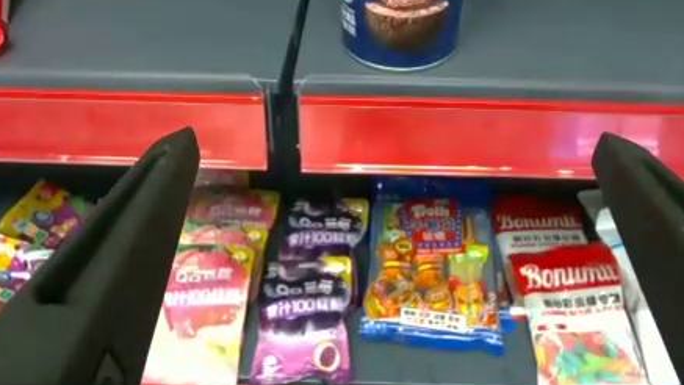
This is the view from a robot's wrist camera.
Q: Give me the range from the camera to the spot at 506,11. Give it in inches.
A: approx. 12.1 in
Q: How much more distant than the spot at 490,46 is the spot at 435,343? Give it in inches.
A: approx. 12.0 in
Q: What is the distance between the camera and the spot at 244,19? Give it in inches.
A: approx. 12.2 in
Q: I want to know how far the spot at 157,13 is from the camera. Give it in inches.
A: approx. 12.5 in
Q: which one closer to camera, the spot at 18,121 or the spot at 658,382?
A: the spot at 18,121
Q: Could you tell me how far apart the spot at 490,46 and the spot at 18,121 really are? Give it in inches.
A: approx. 10.3 in
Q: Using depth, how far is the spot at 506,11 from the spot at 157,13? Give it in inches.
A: approx. 8.5 in
